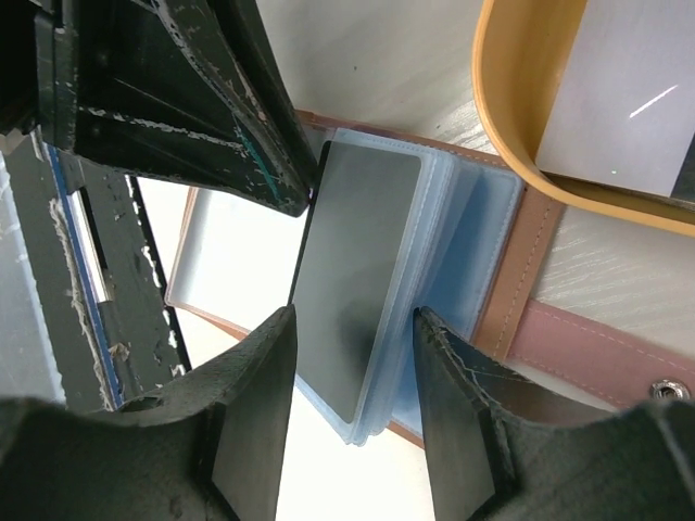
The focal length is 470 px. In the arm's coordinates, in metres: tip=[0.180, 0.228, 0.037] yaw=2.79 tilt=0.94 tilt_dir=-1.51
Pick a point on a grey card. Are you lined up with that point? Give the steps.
Grey card: pixel (351, 271)
Spot straight below the gripper: (354, 314)
Error right in the image ≈ -0.004 m
Error up in the image ≈ 0.013 m
Image right, in the arm's axes = (cos(yaw), sin(yaw)) = (cos(2.79), sin(2.79)) = (-0.939, 0.344)
Image up, in the arm's axes = (-sin(yaw), cos(yaw)) = (-0.344, -0.939)
Move = error right × image right + error up × image up = -0.004 × (-0.939, 0.344) + 0.013 × (-0.344, -0.939) = (-0.001, -0.014) m
Goal = tip + move = (0.180, 0.228) + (-0.001, -0.014) = (0.179, 0.214) m
Length of the move = √((-0.001)² + (-0.014)²) = 0.014 m
Lined up (within 0.02 m)? 0.014 < 0.02, so yes
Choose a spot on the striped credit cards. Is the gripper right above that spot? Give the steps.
Striped credit cards: pixel (660, 99)
Spot straight below the gripper: (354, 314)
Error right in the image ≈ 0.082 m
Error up in the image ≈ 0.057 m
Image right, in the arm's axes = (cos(yaw), sin(yaw)) = (cos(2.79), sin(2.79)) = (-0.939, 0.344)
Image up, in the arm's axes = (-sin(yaw), cos(yaw)) = (-0.344, -0.939)
Move = error right × image right + error up × image up = 0.082 × (-0.939, 0.344) + 0.057 × (-0.344, -0.939) = (-0.097, -0.025) m
Goal = tip + move = (0.180, 0.228) + (-0.097, -0.025) = (0.083, 0.203) m
Length of the move = √((-0.097)² + (-0.025)²) = 0.100 m
Lined up (within 0.02 m)? 0.100 ≥ 0.02, so no
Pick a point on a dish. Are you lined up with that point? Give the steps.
Dish: pixel (491, 109)
Spot straight below the gripper: (354, 314)
Error right in the image ≈ 0.045 m
Error up in the image ≈ 0.056 m
Image right, in the arm's axes = (cos(yaw), sin(yaw)) = (cos(2.79), sin(2.79)) = (-0.939, 0.344)
Image up, in the arm's axes = (-sin(yaw), cos(yaw)) = (-0.344, -0.939)
Move = error right × image right + error up × image up = 0.045 × (-0.939, 0.344) + 0.056 × (-0.344, -0.939) = (-0.062, -0.037) m
Goal = tip + move = (0.180, 0.228) + (-0.062, -0.037) = (0.118, 0.191) m
Length of the move = √((-0.062)² + (-0.037)²) = 0.072 m
Lined up (within 0.02 m)? 0.072 ≥ 0.02, so no
